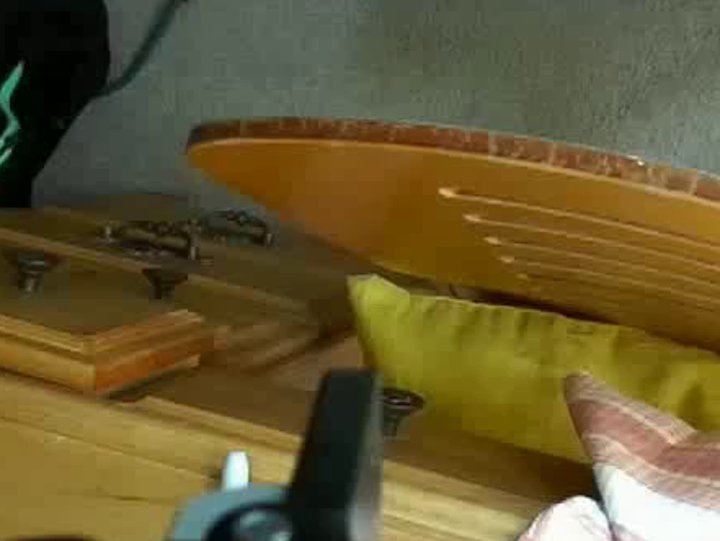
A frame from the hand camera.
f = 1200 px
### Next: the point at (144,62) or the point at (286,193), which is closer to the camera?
point at (286,193)

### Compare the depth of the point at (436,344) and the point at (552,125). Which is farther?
point at (552,125)

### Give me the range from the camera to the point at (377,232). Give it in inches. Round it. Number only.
22

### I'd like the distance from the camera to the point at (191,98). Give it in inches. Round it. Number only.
51

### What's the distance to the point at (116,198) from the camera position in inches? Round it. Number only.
50

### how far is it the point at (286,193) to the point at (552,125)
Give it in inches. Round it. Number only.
27

